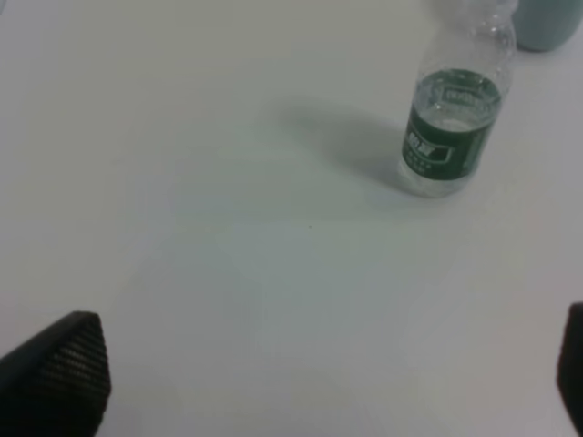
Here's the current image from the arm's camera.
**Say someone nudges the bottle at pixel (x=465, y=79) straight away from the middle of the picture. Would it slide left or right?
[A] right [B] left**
A

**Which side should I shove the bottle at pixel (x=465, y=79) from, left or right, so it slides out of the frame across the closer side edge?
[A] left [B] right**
A

